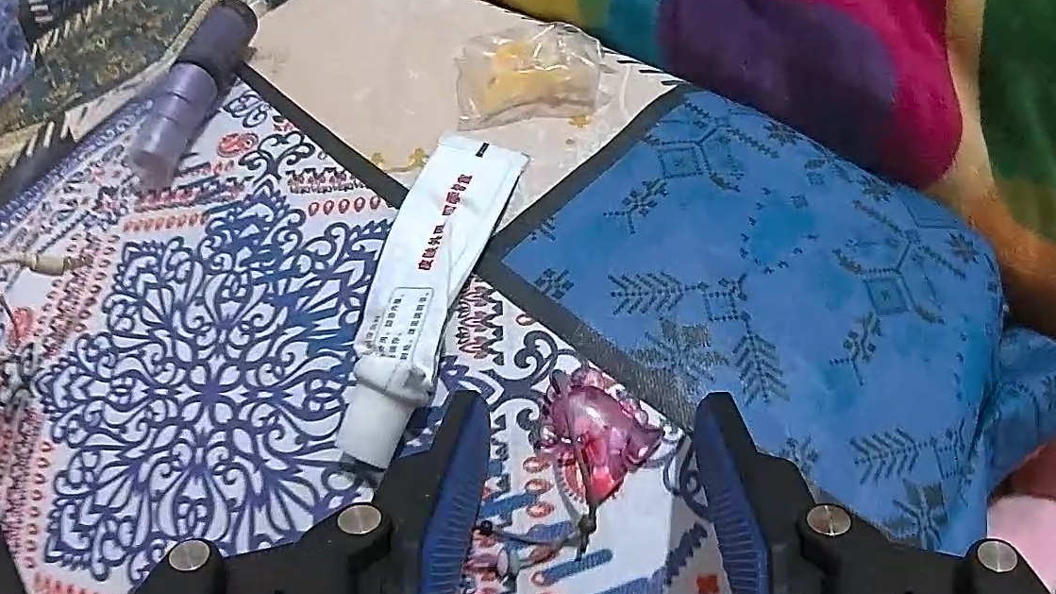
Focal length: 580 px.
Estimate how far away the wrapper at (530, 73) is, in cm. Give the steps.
Real size ≈ 5.2 cm
Endpoints: (457, 83), (602, 65)
Size in pixels = √((602 - 457)² + (83 - 65)²) = 146 px
Distance = focal length × real size / size in pixels = 580 × 5.2 / 146 = 20.7 cm
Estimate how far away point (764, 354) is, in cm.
14.0
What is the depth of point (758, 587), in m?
0.065
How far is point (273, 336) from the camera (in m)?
0.136
